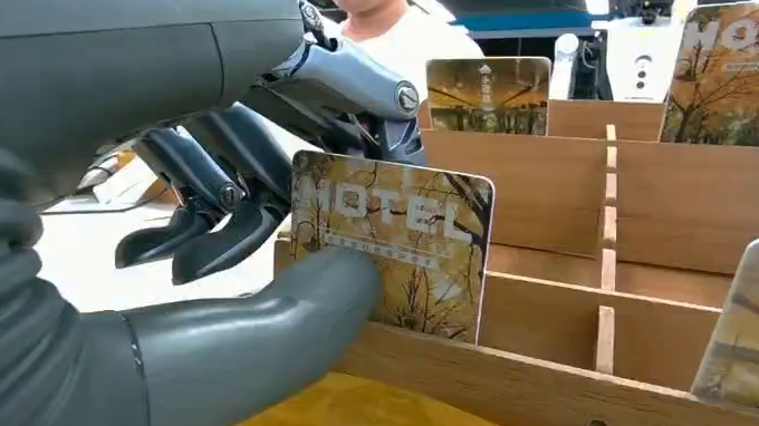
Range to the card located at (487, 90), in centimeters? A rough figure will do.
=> Around 21 centimeters.
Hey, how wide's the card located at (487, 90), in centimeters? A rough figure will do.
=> Around 3 centimeters.
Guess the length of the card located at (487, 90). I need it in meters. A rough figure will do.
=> Around 0.05 meters.
